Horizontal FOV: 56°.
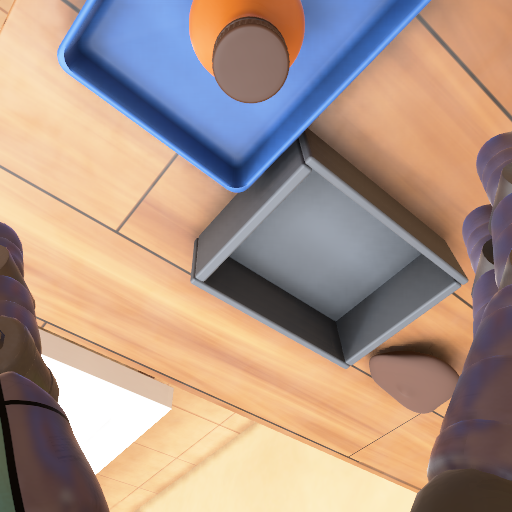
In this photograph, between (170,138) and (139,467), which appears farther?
(139,467)

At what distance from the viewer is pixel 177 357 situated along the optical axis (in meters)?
0.45

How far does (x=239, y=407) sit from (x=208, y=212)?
243 mm

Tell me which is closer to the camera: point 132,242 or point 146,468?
point 132,242

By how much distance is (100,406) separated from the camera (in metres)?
0.90

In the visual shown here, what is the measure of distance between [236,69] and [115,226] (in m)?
0.22

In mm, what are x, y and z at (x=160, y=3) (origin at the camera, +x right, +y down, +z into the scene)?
(-53, -139, 265)

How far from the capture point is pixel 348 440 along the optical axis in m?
0.55

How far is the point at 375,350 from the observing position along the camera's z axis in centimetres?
45.7

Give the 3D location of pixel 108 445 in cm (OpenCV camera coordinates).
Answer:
(-30.2, 38.8, 98.3)

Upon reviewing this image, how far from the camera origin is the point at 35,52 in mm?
282

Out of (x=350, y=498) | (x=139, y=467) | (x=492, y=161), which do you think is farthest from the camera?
(x=139, y=467)

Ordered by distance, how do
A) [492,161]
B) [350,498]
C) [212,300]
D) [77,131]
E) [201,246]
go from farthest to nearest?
1. [350,498]
2. [212,300]
3. [201,246]
4. [77,131]
5. [492,161]

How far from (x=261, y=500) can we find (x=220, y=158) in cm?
158.1

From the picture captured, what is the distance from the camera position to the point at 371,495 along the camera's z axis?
129.3cm

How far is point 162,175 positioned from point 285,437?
5.018ft

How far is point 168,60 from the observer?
0.930ft

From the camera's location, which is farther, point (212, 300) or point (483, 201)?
point (212, 300)

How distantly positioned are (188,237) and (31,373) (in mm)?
304

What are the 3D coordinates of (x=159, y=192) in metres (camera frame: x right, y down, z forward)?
(-0.069, -0.045, 0.342)

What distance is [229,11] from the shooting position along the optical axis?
0.19 meters

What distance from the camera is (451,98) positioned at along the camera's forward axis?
1.013ft

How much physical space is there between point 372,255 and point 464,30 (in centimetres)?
16.7
